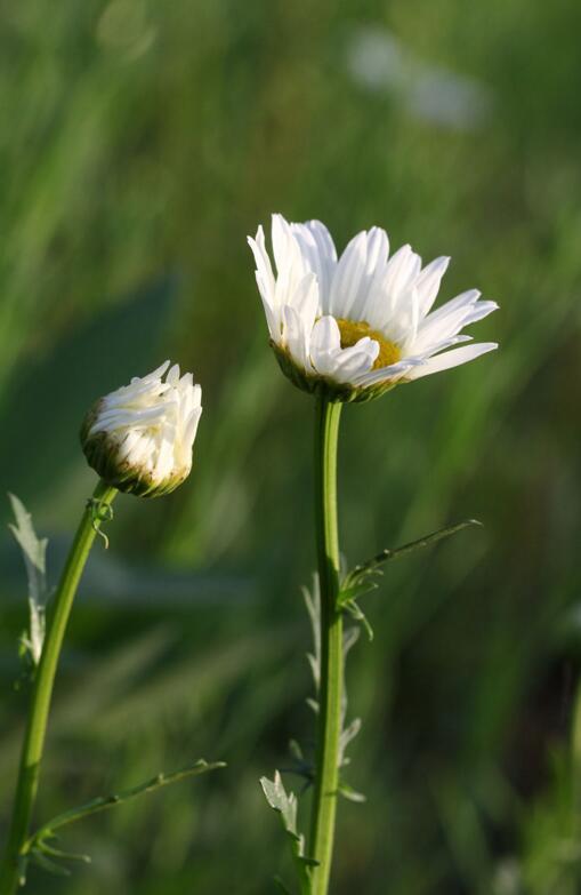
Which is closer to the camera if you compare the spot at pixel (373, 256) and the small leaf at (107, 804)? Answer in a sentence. The small leaf at (107, 804) is closer to the camera.
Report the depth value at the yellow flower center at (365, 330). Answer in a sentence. I'd estimate 318 millimeters.
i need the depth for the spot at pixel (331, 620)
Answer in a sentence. Its depth is about 276 millimeters.
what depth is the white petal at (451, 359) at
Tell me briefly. 286 millimeters or so.
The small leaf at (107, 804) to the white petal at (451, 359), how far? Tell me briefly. 80 millimeters
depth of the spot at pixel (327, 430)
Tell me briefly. Estimated at 279 millimeters.
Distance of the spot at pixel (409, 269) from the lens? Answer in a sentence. The camera is 313 millimeters from the spot at pixel (409, 269).
